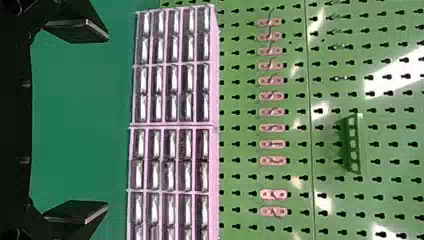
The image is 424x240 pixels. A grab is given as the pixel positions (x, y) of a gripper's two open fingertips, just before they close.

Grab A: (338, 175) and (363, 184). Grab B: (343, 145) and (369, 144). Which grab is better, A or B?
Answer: B

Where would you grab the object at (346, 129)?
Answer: [[343, 138], [370, 149]]

